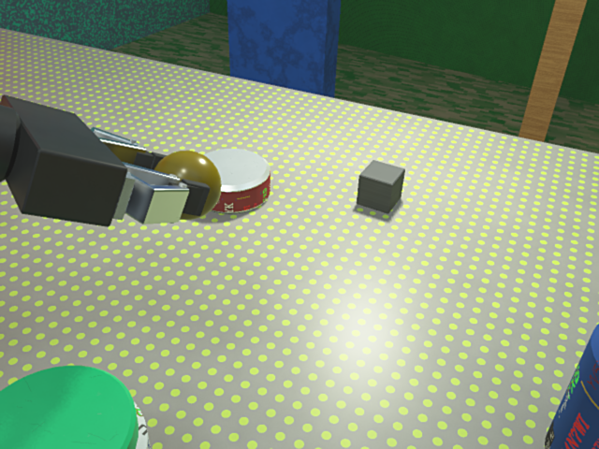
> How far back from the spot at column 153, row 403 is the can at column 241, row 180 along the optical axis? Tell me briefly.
182 mm behind.
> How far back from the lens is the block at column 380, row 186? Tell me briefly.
Approximately 615 mm.
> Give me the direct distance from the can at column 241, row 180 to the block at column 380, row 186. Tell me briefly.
Around 144 mm, point to point.
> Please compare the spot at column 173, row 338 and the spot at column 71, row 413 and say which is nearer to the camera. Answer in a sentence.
The spot at column 71, row 413 is in front.
